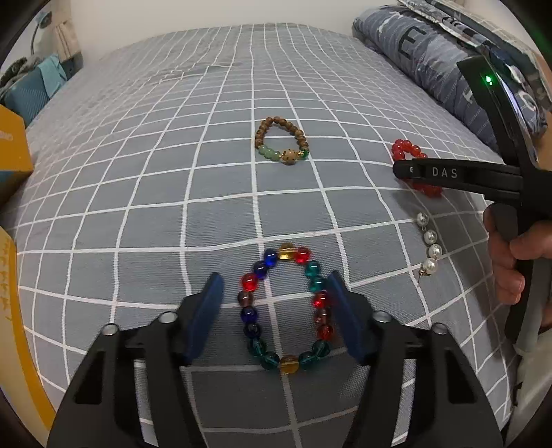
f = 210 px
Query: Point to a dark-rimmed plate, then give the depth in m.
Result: Can't see any dark-rimmed plate
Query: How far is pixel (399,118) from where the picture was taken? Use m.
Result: 0.271
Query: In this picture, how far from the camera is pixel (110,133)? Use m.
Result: 0.202
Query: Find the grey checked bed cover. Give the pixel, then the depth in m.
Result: (173,172), 0.159 m
